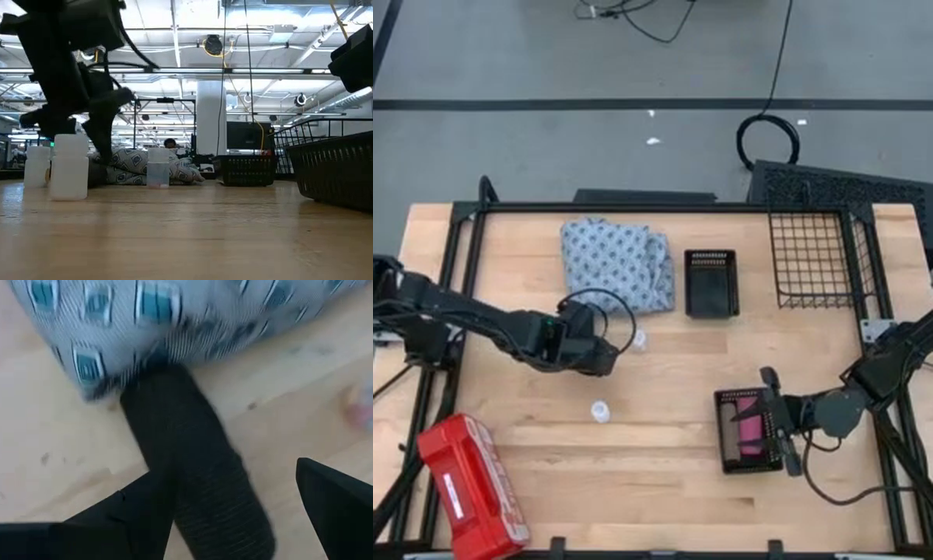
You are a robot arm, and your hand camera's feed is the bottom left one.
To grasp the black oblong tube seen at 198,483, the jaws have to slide left.
